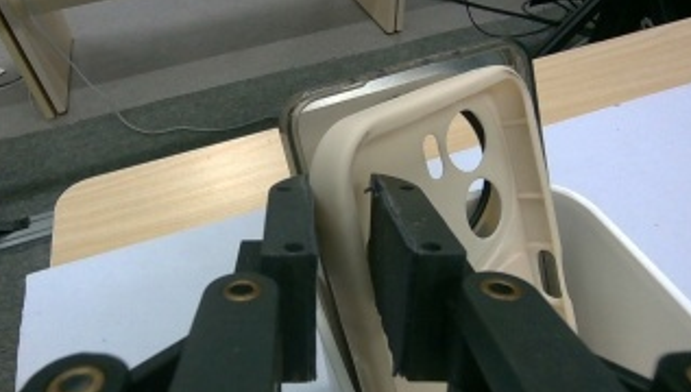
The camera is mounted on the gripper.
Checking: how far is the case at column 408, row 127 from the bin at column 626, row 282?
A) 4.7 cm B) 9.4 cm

B

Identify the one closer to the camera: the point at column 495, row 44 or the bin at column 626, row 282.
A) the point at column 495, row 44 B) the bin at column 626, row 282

A

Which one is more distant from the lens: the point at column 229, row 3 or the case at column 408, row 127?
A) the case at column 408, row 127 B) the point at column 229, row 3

B

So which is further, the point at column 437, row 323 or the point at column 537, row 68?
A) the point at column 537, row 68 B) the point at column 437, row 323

A

